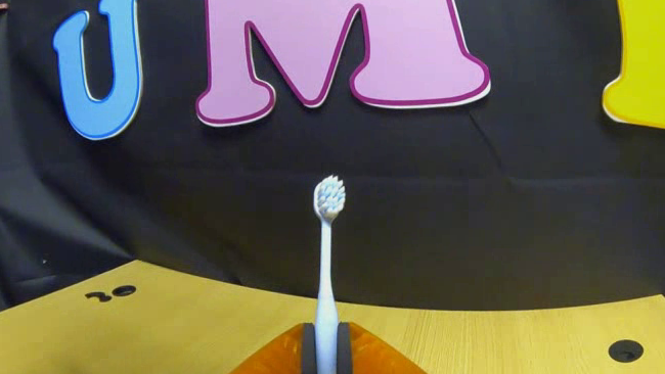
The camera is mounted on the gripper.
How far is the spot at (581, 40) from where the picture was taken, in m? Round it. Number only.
0.24
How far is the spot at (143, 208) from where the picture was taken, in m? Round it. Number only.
0.56
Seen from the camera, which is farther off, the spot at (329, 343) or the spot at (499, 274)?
spot at (499, 274)
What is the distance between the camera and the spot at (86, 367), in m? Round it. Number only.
0.29
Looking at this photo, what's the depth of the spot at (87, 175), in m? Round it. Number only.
0.58
